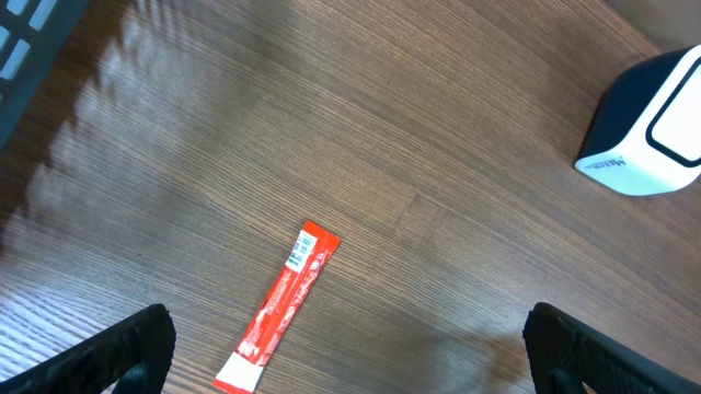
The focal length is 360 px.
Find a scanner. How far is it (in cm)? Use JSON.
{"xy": [646, 125], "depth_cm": 30.7}
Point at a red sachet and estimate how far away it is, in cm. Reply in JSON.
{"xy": [283, 306], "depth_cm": 30.7}
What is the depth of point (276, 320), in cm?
30.5
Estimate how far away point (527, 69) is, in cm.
36.1
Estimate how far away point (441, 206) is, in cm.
34.1
